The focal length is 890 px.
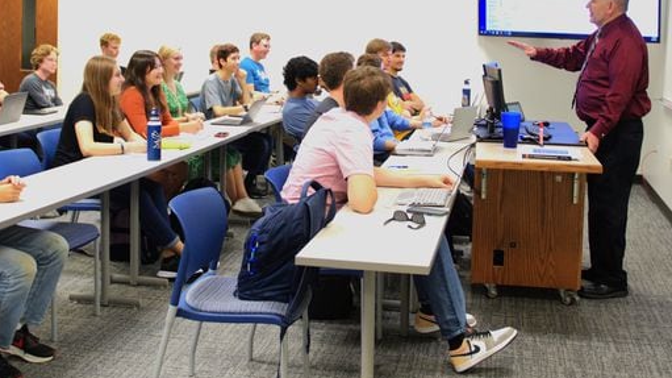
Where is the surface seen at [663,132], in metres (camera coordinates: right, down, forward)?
(2.75, -0.48, 7.40)

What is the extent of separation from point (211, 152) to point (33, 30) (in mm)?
4569

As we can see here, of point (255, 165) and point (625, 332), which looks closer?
point (625, 332)

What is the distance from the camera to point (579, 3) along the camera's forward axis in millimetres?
7685

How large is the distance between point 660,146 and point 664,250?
1954 mm

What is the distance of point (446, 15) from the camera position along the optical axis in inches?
347

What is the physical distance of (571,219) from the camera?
453 centimetres

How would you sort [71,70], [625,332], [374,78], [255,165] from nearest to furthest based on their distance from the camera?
[374,78]
[625,332]
[255,165]
[71,70]

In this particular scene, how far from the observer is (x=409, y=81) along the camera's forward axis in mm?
8938

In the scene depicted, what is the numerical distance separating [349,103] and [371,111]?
94mm

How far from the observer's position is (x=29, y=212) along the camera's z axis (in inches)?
132

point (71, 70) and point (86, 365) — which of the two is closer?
point (86, 365)

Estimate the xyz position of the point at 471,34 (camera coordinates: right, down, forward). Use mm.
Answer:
(1356, -1540, 8795)

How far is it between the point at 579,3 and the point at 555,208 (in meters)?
3.73

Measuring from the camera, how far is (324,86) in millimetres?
4486

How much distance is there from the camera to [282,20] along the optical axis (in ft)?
29.8

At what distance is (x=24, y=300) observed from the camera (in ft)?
11.3

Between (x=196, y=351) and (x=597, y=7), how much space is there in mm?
2773

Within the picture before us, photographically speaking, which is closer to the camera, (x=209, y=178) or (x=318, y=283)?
(x=318, y=283)

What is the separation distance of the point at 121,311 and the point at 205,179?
1.31 meters

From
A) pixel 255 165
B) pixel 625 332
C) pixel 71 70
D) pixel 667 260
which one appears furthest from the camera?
pixel 71 70

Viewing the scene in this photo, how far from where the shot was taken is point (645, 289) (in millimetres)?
4939

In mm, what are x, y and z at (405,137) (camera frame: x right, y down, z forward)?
(477, -351, 6041)
